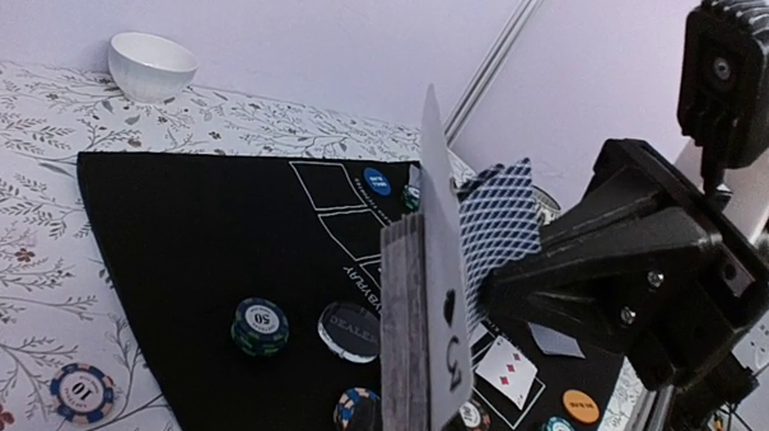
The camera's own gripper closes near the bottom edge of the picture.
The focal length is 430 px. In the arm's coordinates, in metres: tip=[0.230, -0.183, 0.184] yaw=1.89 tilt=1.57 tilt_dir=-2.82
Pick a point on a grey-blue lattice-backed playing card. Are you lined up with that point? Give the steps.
Grey-blue lattice-backed playing card: pixel (497, 210)
Where the gripper would land if it went straight down: below the picture
Offset right in the picture ≈ 0.006 m
Offset up in the picture ≈ 0.043 m
Picture right, in the arm's axes = (cos(yaw), sin(yaw)) = (cos(1.89), sin(1.89)) = (-0.314, 0.949)
Picture up, in the arm's axes = (-sin(yaw), cos(yaw)) = (-0.949, -0.314)
Move = offset right × picture right + offset up × picture up = 0.006 × (-0.314, 0.949) + 0.043 × (-0.949, -0.314) = (-0.043, -0.008) m
Goal = tip + move = (0.230, -0.183) + (-0.043, -0.008) = (0.187, -0.191) m
Distance to move = √((-0.043)² + (-0.008)²) = 0.044 m
Lined up (within 0.02 m)? 0.044 ≥ 0.02, so no
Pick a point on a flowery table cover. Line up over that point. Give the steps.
Flowery table cover: pixel (60, 309)
Where the gripper would land if it went straight down: below the picture
Offset right in the picture ≈ -0.159 m
Offset up in the picture ≈ 0.101 m
Picture right, in the arm's axes = (cos(yaw), sin(yaw)) = (cos(1.89), sin(1.89)) = (-0.314, 0.949)
Picture up, in the arm's axes = (-sin(yaw), cos(yaw)) = (-0.949, -0.314)
Move = offset right × picture right + offset up × picture up = -0.159 × (-0.314, 0.949) + 0.101 × (-0.949, -0.314) = (-0.046, -0.183) m
Goal = tip + move = (0.230, -0.183) + (-0.046, -0.183) = (0.184, -0.366) m
Distance to move = √((-0.046)² + (-0.183)²) = 0.189 m
Lined up before the move (within 0.02 m)? 0.189 ≥ 0.02, so no
